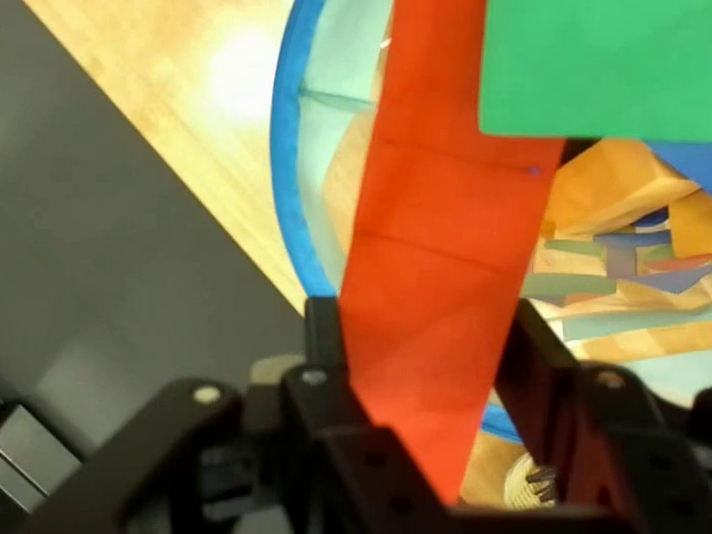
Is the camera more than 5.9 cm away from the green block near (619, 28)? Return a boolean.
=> True
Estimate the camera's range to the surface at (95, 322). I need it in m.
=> Around 2.248 m.
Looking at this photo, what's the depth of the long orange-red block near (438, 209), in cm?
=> The depth is 14.5 cm.
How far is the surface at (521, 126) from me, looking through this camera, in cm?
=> The depth is 12.3 cm.
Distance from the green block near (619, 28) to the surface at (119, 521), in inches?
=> I'd say 4.0 in.
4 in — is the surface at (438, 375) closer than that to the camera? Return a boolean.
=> False
